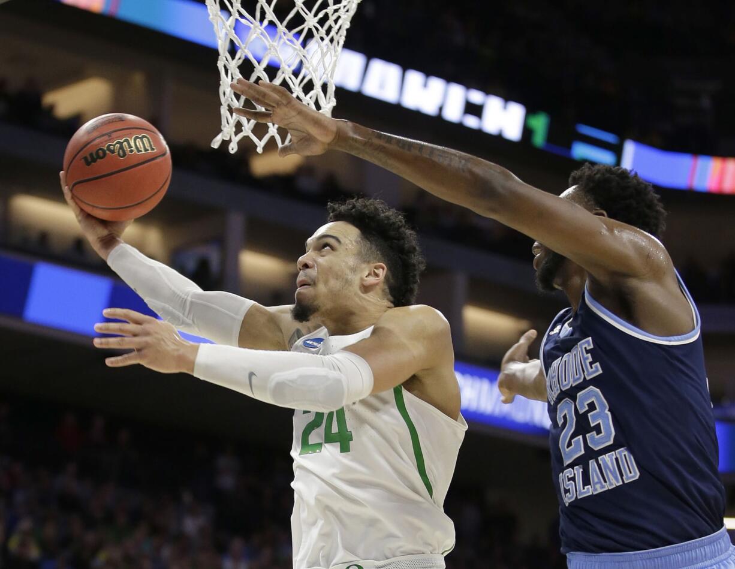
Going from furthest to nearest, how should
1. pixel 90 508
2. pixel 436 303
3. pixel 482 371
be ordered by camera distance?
pixel 436 303 → pixel 482 371 → pixel 90 508

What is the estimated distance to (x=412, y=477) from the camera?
11.7 feet

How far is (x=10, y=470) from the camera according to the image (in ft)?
38.2

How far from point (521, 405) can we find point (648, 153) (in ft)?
26.3

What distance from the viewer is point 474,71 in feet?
64.5

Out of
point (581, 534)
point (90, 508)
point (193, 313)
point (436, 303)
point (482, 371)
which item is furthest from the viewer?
point (436, 303)

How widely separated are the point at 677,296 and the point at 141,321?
1703 mm

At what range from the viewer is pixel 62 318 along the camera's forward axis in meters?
12.4

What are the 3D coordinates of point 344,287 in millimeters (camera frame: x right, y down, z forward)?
(-87, 11, 3867)

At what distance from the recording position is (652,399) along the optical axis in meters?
3.25

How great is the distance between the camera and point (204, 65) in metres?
17.5

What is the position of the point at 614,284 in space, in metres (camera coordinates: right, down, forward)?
(0.80, 0.00, 3.32)

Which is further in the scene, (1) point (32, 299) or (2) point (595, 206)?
(1) point (32, 299)

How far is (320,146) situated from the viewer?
11.1 feet

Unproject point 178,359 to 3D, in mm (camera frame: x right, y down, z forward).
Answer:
(-553, 220, 3002)

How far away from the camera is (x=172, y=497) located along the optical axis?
13.1 metres

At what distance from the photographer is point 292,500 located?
14609 millimetres

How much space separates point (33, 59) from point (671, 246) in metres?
14.2

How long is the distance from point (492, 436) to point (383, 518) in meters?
12.7

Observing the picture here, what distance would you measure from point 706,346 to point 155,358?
20.5 m

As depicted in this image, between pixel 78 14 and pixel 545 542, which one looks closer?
pixel 78 14

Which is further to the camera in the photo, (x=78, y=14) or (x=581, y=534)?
(x=78, y=14)

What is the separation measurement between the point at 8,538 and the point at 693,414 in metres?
8.64
